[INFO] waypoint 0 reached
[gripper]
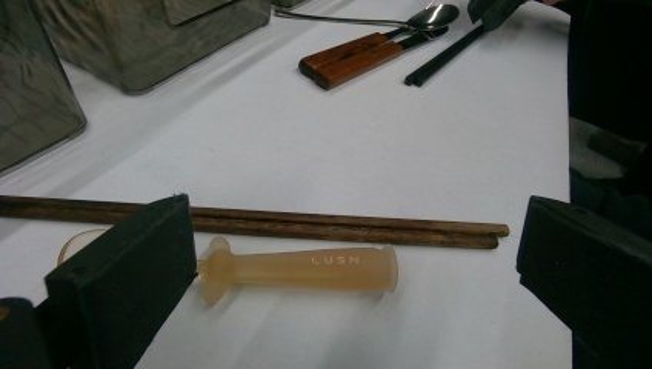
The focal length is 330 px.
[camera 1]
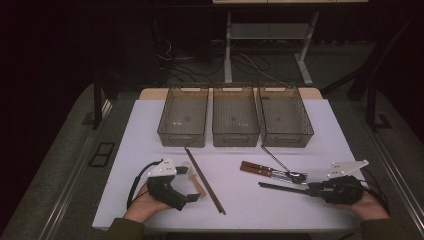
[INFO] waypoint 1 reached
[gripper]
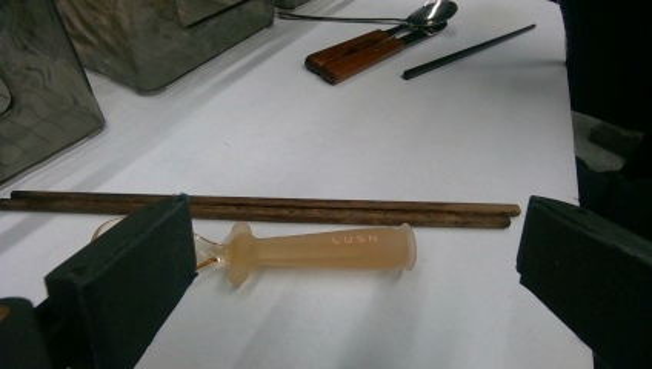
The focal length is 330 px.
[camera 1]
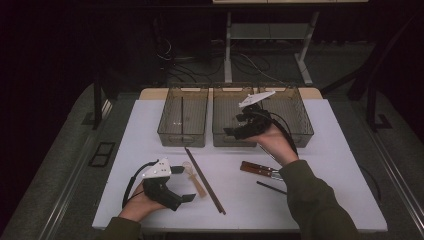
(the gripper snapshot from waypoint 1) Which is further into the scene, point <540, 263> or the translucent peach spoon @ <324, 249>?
translucent peach spoon @ <324, 249>
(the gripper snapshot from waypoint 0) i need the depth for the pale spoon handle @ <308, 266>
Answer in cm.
13.8
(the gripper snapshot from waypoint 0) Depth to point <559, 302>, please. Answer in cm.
7.3
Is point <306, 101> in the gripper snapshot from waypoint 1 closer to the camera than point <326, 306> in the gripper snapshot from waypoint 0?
No.
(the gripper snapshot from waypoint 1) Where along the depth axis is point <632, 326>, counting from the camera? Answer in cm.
6.1
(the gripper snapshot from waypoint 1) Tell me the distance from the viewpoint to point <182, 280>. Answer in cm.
8.1
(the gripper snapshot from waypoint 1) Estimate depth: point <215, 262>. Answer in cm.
14.3
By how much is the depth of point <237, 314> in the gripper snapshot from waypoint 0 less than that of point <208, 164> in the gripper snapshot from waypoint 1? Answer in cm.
4.7
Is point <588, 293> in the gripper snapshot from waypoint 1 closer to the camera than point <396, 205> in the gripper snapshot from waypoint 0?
Yes.
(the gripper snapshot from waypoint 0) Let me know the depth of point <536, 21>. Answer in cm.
41.3
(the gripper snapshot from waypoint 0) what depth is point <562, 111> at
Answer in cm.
28.3
